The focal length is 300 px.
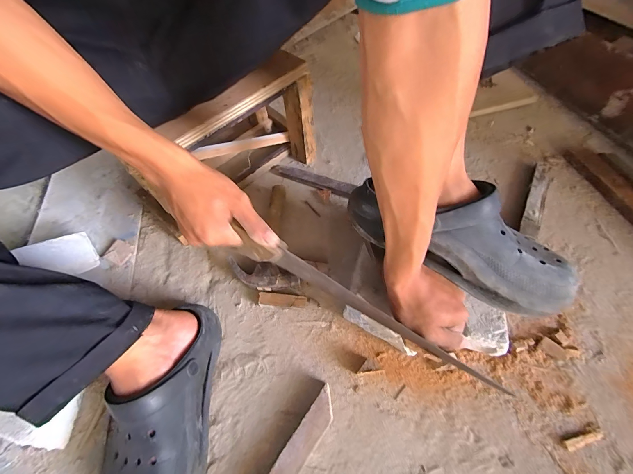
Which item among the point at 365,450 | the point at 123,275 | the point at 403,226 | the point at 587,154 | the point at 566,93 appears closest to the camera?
the point at 403,226

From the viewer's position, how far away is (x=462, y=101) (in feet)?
0.673

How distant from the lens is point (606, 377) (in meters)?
0.408

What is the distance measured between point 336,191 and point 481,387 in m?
0.403

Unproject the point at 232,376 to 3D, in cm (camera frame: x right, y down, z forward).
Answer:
(-12.6, 20.9, 44.3)

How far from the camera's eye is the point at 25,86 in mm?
245

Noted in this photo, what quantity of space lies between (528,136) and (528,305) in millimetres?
511

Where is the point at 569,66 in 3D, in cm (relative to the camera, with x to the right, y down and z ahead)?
(59.6, -40.2, 69.9)

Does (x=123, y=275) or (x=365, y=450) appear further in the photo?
(x=123, y=275)

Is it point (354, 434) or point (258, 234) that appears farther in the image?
point (354, 434)

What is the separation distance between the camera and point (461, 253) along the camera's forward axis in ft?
1.083

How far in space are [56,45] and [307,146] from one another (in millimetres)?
415

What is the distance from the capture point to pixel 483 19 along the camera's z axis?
18.3cm

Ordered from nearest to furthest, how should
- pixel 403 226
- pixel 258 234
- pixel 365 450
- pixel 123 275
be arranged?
pixel 403 226 → pixel 258 234 → pixel 365 450 → pixel 123 275

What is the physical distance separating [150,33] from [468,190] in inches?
14.98

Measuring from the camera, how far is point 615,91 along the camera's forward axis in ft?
2.024

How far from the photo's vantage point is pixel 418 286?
1.086ft

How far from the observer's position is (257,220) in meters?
0.322

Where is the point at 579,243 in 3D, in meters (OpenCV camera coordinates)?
(0.452, 0.012, 0.509)

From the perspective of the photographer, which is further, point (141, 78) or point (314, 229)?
point (314, 229)

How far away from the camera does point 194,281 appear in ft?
1.768

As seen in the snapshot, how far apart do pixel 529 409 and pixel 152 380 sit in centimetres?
48.8

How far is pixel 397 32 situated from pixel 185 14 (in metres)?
0.245
